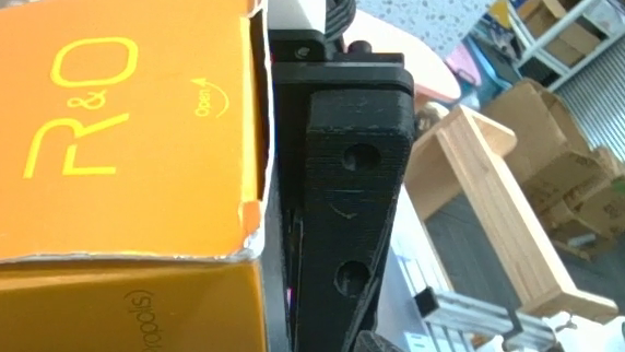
Prompt: Given the surface at (293, 70) and the surface at (495, 89), return the one farther from the camera.
Response: The surface at (495, 89).

Prompt: camera to the surface at (544, 6) distance pls
Response: 4355mm.

Prompt: Depth of the surface at (480, 118) minus depth of the surface at (411, 216)?
Response: 365mm.

Prompt: What is the distance between the camera and the surface at (208, 131)?
Response: 79mm.

Prompt: In three-dimensional space, how far apart are the surface at (208, 131) and the surface at (411, 216)?
Response: 909mm.

Prompt: How far away does the surface at (615, 341) sit from the point where this was shot?
Response: 948mm.

